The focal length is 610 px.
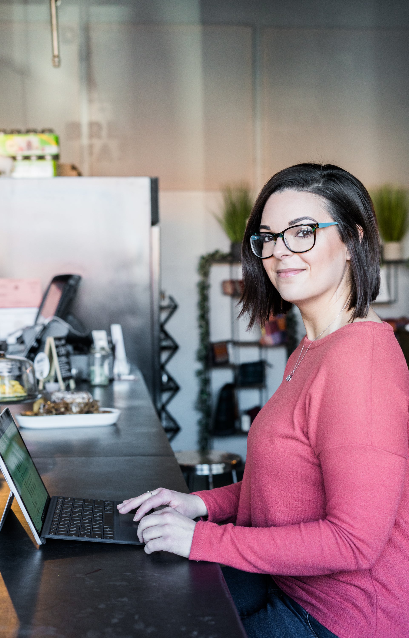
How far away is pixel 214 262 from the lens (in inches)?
198

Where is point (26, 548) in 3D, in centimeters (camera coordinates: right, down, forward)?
(-28, 37, 97)

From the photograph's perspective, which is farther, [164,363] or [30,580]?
[164,363]

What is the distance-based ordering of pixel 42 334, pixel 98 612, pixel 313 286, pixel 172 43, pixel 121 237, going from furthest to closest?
pixel 172 43, pixel 121 237, pixel 42 334, pixel 313 286, pixel 98 612

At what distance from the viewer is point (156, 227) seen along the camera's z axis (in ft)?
11.3

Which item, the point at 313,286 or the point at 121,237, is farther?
the point at 121,237

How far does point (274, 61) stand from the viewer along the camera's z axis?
4988mm

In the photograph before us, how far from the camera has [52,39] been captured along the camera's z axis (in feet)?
9.84

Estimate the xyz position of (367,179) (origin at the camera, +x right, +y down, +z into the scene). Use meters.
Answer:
(1.39, -1.19, 5.17)

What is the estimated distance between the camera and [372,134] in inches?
203

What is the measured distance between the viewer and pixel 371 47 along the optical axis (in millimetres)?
5086

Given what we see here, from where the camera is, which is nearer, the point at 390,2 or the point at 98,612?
the point at 98,612

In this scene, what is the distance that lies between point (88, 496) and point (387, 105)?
15.9ft

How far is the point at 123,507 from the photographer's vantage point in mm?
1080

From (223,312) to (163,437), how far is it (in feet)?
11.4

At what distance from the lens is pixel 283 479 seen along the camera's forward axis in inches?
42.2

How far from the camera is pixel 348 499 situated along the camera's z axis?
0.90m

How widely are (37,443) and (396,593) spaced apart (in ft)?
3.27

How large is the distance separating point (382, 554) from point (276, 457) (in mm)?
230

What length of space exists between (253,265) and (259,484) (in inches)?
20.5

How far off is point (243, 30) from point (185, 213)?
1540 mm

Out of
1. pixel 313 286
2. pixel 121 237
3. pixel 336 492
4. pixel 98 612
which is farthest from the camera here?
pixel 121 237

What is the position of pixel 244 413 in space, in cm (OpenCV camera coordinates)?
(34, 80, 513)
